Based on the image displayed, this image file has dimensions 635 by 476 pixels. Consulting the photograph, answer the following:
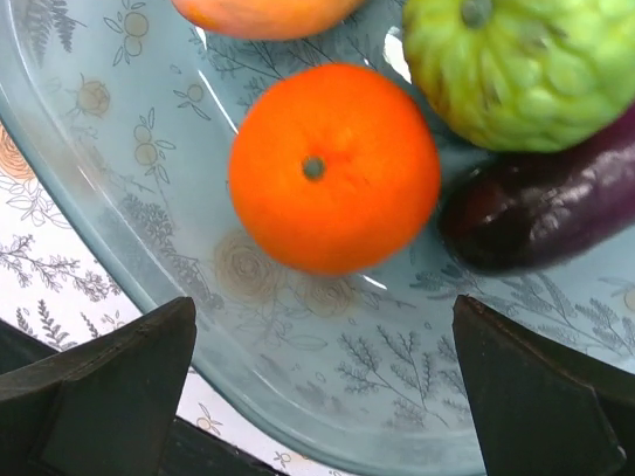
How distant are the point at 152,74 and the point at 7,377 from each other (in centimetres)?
17.7

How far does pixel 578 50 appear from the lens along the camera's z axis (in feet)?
0.352

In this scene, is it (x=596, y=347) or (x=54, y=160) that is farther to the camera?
(x=54, y=160)

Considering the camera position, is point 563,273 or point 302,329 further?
point 302,329

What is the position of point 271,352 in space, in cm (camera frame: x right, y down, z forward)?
(-2.4, 6.1, 24.4)

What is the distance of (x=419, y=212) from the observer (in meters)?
0.148

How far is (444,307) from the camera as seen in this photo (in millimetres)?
214

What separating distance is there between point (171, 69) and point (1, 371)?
9.06 inches

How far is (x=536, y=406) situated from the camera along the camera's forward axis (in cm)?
8.8

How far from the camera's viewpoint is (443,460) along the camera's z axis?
23.3 centimetres

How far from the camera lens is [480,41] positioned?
0.119m

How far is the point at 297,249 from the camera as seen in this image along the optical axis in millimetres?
149

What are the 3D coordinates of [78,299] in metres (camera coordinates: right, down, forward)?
(-0.139, 0.036, 0.269)

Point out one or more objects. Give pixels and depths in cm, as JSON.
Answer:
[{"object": "purple eggplant", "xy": [573, 198], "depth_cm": 14.7}, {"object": "green fruit", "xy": [549, 46], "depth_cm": 10.9}]

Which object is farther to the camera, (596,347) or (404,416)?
(404,416)

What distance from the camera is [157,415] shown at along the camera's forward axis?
4.57 inches

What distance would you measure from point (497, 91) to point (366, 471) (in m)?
0.210

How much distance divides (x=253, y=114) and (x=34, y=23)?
161 mm
